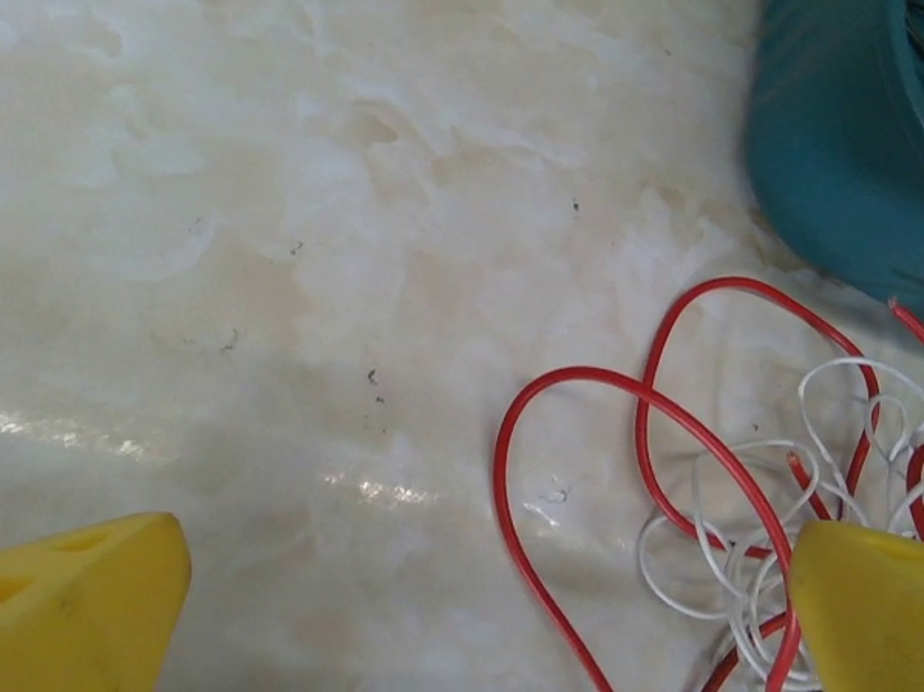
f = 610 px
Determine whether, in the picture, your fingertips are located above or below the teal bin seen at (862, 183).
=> below
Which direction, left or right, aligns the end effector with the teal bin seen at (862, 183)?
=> right
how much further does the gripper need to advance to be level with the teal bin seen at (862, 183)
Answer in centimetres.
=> about 9.4 centimetres
